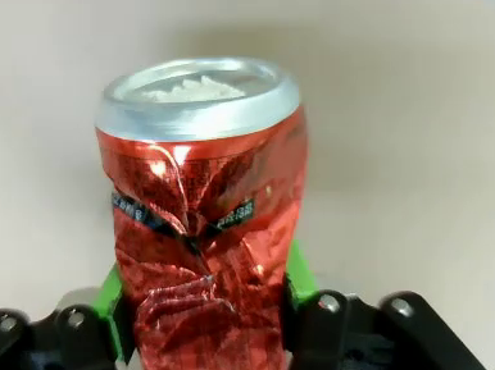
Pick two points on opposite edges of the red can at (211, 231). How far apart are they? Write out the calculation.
Actual size ≈ 4.8 cm
Edge pixels: (116, 239), (294, 226)
Apparent size = sqrt((294 - 116)^2 + (239 - 226)^2) = 178 px
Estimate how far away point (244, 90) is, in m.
0.122
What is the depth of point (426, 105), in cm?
19.9
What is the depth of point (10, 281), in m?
0.223
